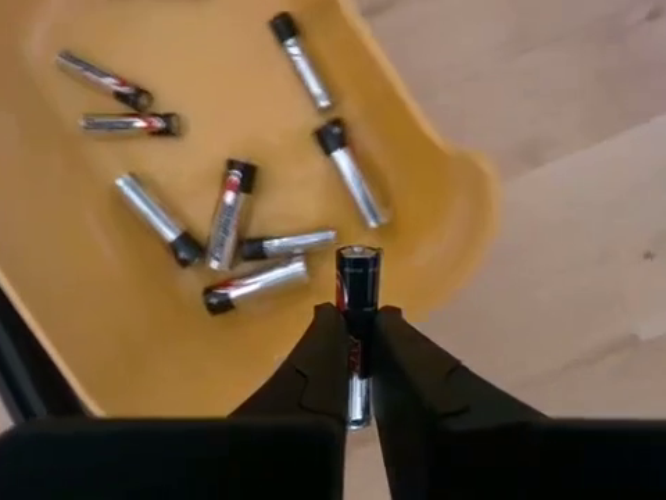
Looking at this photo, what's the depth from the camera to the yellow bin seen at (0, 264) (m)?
About 0.140 meters.

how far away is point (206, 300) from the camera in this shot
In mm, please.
I'd say 202 millimeters.

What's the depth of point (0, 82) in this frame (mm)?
Roughly 173 millimeters from the viewpoint.

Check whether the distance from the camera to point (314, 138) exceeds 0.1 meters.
yes

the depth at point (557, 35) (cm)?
Looks like 18.7 centimeters.

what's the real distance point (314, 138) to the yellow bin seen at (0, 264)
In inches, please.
Best guess: 4.9 inches.

